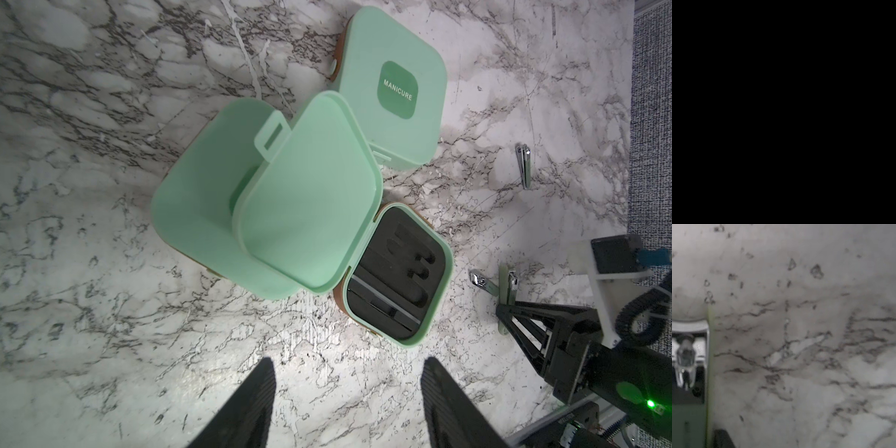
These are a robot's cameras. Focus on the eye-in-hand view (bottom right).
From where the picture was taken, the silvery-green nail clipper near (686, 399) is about 8.0 centimeters away.
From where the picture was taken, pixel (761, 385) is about 9.8 centimeters away.
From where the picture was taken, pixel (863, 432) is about 11.9 centimeters away.
